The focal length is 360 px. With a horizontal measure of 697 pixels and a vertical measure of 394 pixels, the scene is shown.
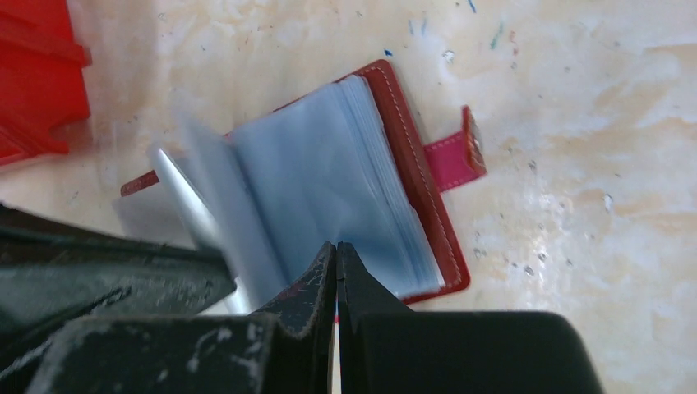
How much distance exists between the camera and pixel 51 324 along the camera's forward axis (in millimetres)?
114

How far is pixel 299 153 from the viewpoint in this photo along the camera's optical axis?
162mm

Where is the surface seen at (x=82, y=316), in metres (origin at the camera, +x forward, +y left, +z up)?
(0.120, 0.091, -0.040)

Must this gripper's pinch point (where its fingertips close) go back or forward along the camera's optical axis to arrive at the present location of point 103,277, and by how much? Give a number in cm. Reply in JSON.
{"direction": "back", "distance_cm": 3.4}

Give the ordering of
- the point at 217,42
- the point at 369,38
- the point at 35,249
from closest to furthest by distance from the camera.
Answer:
the point at 35,249 → the point at 369,38 → the point at 217,42

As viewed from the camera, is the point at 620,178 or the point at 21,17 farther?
the point at 21,17

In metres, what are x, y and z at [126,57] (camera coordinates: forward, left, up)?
(0.192, 0.121, 0.078)

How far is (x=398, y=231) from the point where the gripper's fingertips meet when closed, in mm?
26

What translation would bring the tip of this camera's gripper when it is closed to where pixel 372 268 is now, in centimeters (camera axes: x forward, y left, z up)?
(0.9, -1.5, -1.0)

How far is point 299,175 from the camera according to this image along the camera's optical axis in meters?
0.163

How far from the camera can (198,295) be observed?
131mm

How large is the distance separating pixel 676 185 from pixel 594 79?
0.162ft

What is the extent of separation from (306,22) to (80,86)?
0.137 metres

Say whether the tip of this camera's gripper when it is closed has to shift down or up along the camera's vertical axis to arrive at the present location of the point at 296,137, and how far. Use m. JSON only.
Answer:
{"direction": "up", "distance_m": 0.049}

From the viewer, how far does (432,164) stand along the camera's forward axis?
0.152 m

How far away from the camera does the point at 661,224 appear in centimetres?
13.1

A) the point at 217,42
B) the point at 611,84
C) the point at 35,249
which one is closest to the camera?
the point at 35,249

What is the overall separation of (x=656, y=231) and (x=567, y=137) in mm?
47

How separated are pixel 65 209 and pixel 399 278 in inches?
8.00

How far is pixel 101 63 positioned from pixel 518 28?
214mm

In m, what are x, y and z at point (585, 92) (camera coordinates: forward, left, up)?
(0.135, -0.091, 0.041)

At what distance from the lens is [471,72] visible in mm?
146

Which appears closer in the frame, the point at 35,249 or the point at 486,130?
the point at 35,249

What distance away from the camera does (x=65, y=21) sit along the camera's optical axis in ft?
0.647

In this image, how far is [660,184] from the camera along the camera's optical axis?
13.1 cm

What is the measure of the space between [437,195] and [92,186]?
0.638 feet
